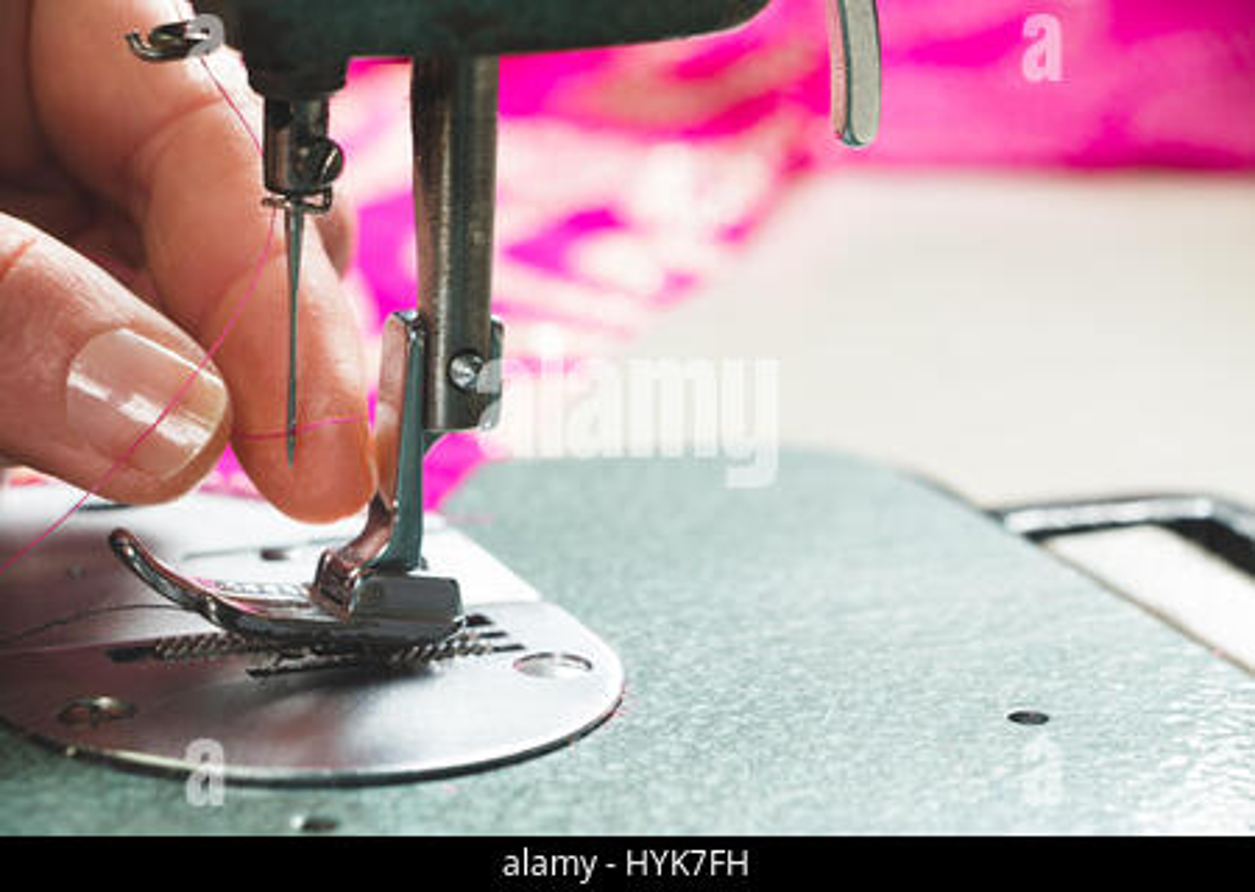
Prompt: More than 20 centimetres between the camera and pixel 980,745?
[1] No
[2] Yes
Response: [2] Yes

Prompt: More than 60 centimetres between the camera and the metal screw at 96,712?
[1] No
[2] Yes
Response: [1] No

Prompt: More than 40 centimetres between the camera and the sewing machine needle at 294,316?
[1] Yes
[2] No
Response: [2] No

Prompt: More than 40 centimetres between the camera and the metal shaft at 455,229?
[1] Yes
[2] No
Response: [2] No

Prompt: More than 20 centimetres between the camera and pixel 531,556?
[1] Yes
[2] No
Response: [1] Yes

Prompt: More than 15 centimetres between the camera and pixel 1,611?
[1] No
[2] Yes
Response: [2] Yes

